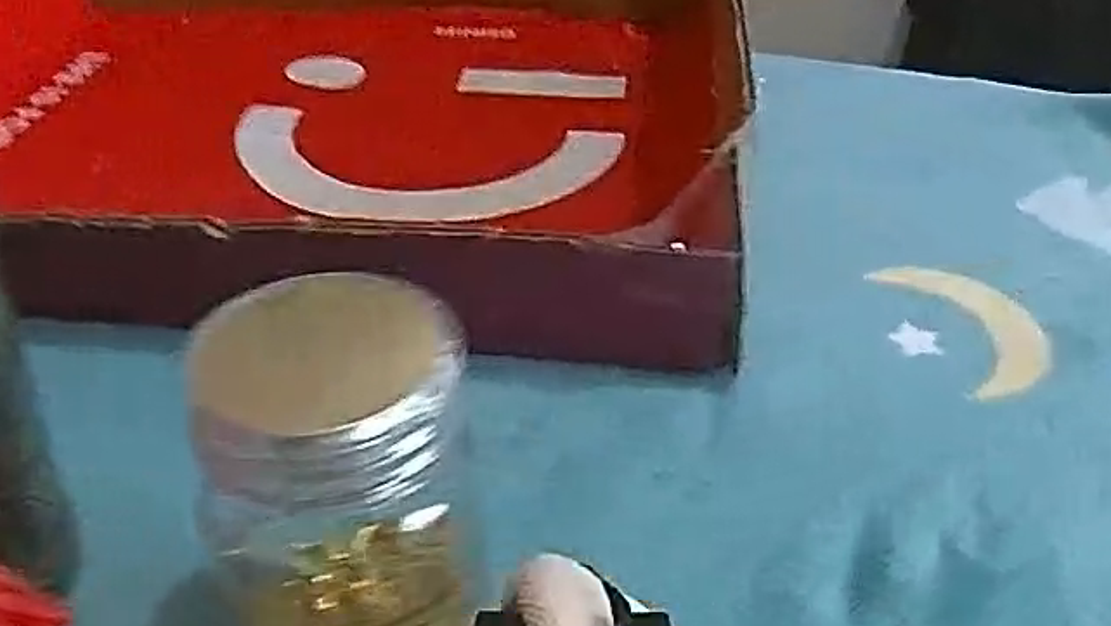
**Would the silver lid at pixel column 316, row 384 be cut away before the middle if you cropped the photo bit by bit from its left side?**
yes

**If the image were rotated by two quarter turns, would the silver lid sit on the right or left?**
right

